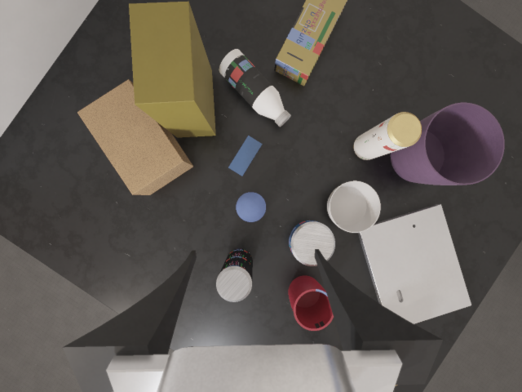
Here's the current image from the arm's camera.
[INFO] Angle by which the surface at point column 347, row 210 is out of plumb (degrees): 90 deg
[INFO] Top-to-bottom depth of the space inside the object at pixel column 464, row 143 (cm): 10.9 cm
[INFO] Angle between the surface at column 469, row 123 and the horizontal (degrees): 86 deg
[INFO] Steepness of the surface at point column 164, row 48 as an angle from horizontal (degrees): 0 deg
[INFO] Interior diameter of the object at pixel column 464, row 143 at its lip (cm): 12.7 cm
